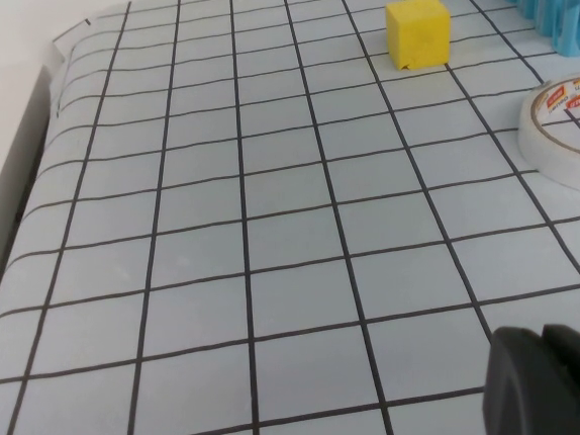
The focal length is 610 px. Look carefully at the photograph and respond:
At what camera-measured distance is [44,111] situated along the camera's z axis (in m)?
0.614

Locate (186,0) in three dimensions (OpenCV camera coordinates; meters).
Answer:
(-0.103, -0.216, 0.616)

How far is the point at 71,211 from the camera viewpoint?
366 mm

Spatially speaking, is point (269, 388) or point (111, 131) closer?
point (269, 388)

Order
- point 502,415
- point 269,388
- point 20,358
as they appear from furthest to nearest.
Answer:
point 20,358
point 269,388
point 502,415

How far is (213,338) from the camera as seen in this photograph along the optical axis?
0.908 feet

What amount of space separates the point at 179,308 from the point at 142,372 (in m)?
0.037

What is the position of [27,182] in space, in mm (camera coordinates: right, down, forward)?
(-217, -29, 518)

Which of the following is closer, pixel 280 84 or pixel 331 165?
pixel 331 165

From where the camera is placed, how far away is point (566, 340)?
0.105 metres

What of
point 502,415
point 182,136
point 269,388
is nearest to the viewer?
point 502,415

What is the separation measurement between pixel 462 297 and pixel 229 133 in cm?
20.3

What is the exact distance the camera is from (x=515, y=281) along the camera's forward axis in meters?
0.277

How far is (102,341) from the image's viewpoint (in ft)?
0.934

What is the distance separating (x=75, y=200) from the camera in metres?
0.374

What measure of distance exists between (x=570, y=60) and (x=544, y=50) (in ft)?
0.074

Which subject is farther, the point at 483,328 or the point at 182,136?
the point at 182,136

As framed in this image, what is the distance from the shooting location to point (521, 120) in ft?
1.145

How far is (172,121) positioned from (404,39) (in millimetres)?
172

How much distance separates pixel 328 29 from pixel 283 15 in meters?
0.058

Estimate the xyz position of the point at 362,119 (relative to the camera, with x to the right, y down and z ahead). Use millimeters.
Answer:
(47, -64, 402)

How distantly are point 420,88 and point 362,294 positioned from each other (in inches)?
7.67

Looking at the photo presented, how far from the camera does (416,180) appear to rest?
344mm
